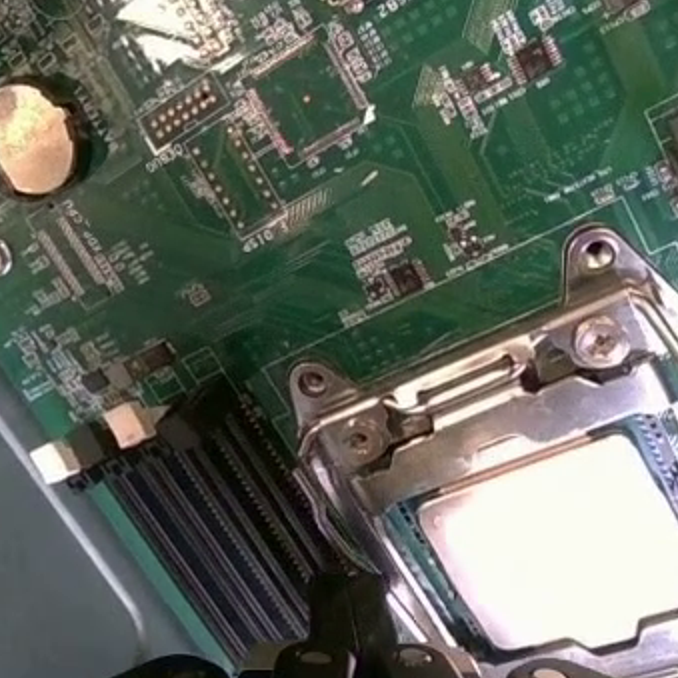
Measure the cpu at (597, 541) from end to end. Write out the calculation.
Actual span ≈ 4.2 cm
Opposite edges: (462, 597), (671, 511)
Span in the image = √((671 - 462)² + (597 - 511)²) = 226 px
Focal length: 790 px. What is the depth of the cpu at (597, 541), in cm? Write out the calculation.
Depth = focal length · actual span / span in the image = 790 · 4.2 / 226 = 14.7 cm
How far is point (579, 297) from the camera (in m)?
0.13
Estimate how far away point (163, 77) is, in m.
0.14
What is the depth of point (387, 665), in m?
0.11
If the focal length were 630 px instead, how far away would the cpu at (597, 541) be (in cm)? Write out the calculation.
Depth = focal length · actual span / span in the image = 630 · 4.2 / 226 = 11.7 cm
